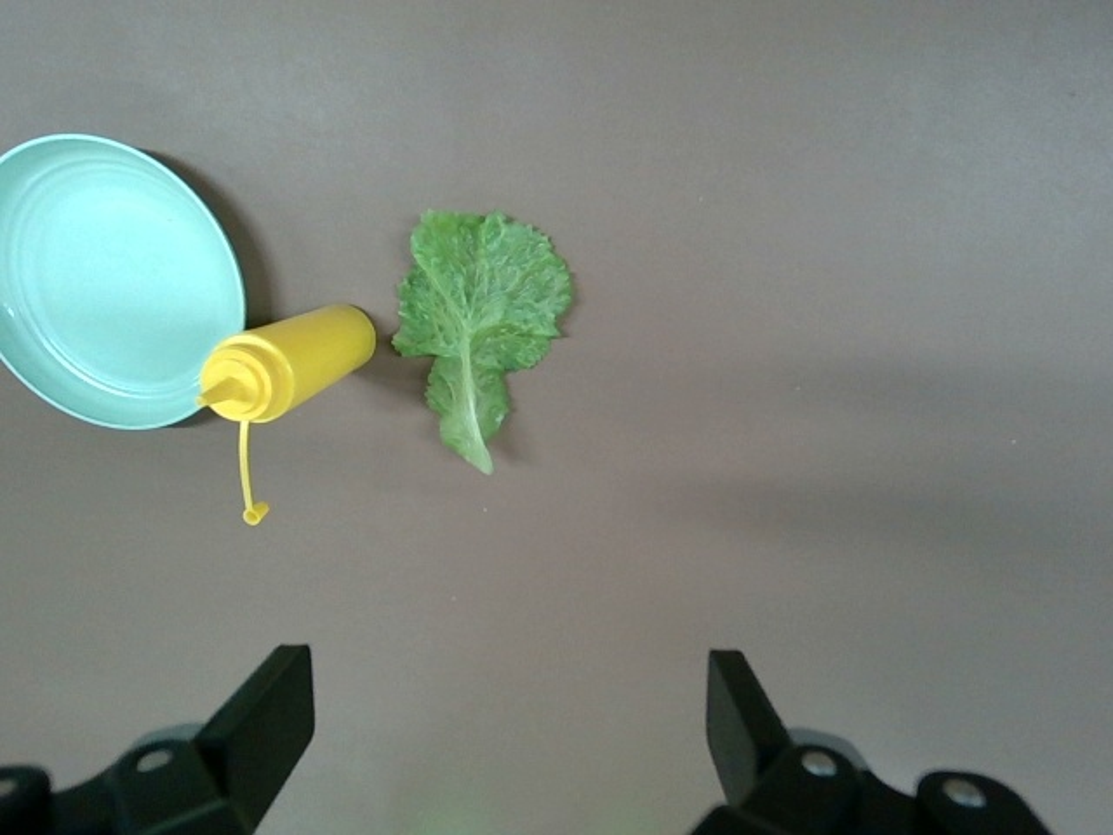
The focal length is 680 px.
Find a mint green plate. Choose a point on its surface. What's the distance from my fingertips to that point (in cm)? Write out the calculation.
Where the fingertips would meet: at (516, 665), depth ≈ 16.4 cm
Mint green plate: at (122, 287), depth ≈ 47.4 cm
Ahead = object depth − fingertip depth = 47.4 − 16.4 = 31.0 cm
Right of the fingertips ≈ -30.1 cm
Down from the fingertips ≈ -15.4 cm
Total distance = √(ahead² + right² + down²) = √(31.0² + (-30.1)² + (-15.4)²) = 45.9 cm
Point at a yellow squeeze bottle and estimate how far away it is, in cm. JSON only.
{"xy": [265, 369], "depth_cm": 33.5}
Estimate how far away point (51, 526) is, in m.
0.55
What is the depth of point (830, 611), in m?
0.51
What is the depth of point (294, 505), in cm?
52.2
